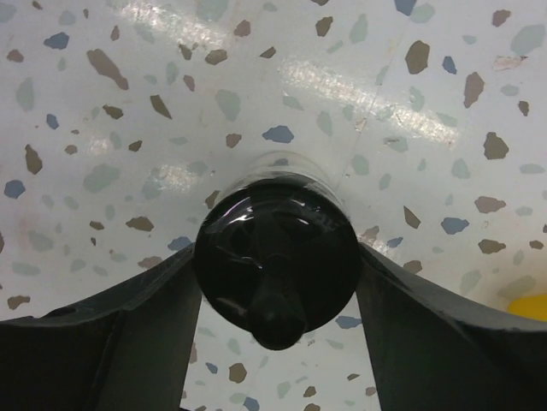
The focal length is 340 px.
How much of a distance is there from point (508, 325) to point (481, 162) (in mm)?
191

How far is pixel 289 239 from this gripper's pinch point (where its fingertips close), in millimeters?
36

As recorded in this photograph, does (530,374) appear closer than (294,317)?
Yes

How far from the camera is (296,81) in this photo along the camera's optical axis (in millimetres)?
209

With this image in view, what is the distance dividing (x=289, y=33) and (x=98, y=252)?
0.197 m

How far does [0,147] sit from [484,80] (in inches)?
12.50

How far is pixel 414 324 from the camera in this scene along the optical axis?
8.3 centimetres

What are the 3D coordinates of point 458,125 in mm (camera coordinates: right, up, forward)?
(114, 55, 214)

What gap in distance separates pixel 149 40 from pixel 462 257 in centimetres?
25.3

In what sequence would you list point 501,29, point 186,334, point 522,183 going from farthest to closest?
point 522,183 → point 501,29 → point 186,334

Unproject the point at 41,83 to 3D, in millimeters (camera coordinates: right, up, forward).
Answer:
(-152, 81, 212)

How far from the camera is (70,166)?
22.5 centimetres

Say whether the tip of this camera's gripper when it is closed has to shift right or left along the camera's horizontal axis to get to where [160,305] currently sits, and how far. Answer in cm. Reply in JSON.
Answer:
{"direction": "left", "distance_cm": 3.4}

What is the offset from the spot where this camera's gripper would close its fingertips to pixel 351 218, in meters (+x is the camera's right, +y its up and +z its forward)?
(0.050, 0.012, 0.082)

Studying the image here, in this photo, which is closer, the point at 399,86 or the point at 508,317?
the point at 508,317

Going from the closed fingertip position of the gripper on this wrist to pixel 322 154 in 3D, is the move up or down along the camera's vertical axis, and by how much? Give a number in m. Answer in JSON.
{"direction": "up", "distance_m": 0.055}

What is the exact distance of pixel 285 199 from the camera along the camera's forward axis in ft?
0.375

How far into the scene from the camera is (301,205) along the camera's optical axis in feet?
0.375

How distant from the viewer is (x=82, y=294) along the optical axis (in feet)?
0.820

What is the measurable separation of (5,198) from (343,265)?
0.243 m

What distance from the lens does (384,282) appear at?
0.352ft

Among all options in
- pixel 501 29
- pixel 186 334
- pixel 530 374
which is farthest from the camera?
pixel 501 29

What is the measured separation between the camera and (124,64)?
0.208 meters

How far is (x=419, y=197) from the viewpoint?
22.6 cm

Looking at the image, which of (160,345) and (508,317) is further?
(160,345)

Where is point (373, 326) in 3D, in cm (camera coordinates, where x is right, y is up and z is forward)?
(3.4, -4.1, 12.0)

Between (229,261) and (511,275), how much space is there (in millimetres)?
223
